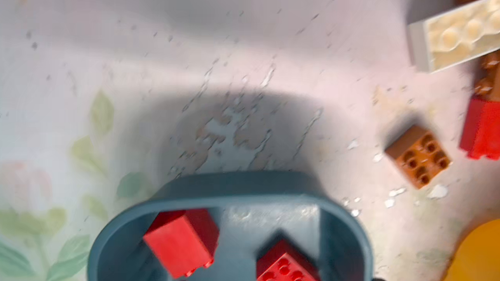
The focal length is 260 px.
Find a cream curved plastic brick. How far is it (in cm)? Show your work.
Pixel: (471, 30)
Opposite edges: (463, 5), (481, 55)
Apparent span = √((481 - 463)² + (55 - 5)²) = 53 px
Physical span ≈ 3.3 cm
Depth = focal length · physical span / apparent span = 260 · 3.3 / 53 = 16.2 cm
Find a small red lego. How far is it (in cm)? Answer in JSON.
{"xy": [286, 273], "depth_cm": 20.3}
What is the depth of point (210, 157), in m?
0.201
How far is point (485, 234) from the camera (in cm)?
21.8
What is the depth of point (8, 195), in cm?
20.0
